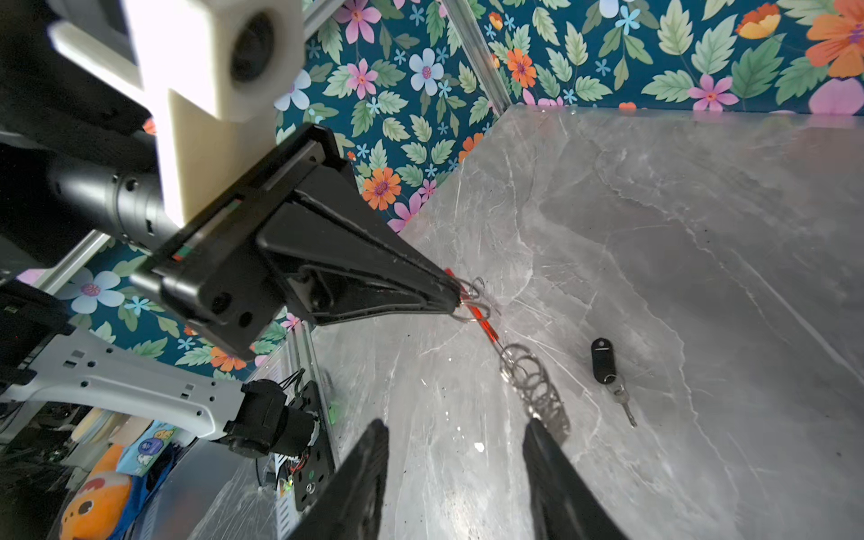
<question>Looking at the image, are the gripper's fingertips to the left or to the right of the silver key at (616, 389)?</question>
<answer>left</answer>
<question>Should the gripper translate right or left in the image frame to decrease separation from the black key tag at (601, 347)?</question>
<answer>right</answer>
